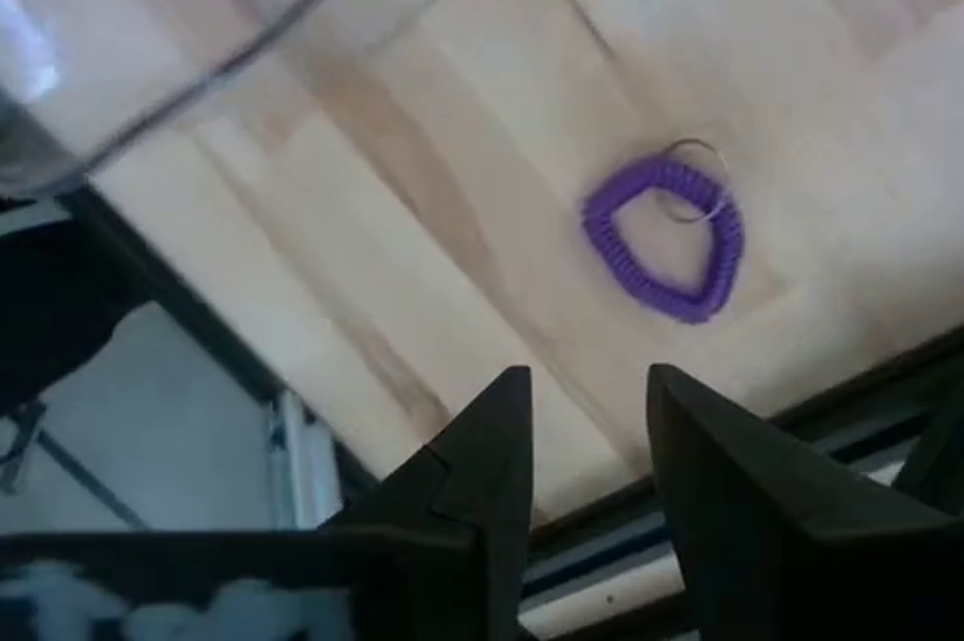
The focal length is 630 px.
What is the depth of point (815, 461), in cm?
7.1
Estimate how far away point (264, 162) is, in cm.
21.4
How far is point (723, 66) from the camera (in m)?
0.168
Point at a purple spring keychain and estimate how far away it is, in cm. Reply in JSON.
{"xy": [657, 171], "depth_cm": 18.4}
